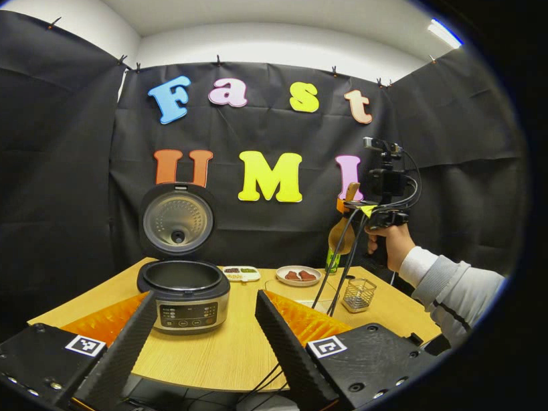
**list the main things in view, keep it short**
Table, open cooker, two white dishes, wire basket, colorful letters, black curtain, gripper jaws, person's arm

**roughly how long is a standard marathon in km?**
About 42.2 km

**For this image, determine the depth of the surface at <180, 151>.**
Around 40.1 in.

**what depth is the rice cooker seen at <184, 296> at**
Around 14.9 in.

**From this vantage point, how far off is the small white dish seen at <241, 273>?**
Around 34.6 in.

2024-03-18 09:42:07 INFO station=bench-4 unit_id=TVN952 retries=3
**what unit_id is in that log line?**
TVN952

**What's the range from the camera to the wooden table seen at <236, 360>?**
Around 13.3 in.

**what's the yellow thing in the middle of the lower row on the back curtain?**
A letter M

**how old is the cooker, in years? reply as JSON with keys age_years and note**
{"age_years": null, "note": "can't tell the cooker's age from the photo"}

